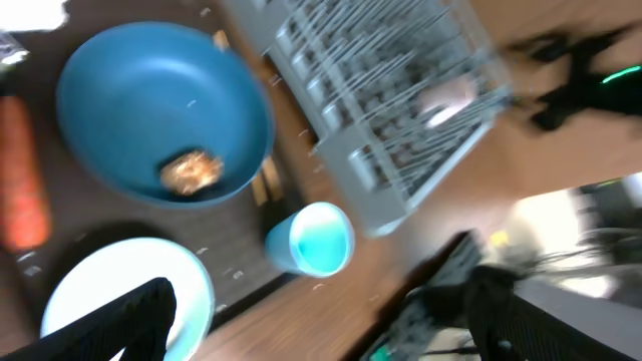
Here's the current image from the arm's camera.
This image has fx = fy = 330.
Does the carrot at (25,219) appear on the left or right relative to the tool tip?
left

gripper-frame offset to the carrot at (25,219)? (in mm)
left by 239; down by 70; forward by 148

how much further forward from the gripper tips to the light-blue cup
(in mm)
256

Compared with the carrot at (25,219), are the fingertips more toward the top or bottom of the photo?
bottom

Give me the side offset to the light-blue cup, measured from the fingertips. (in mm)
left by 15

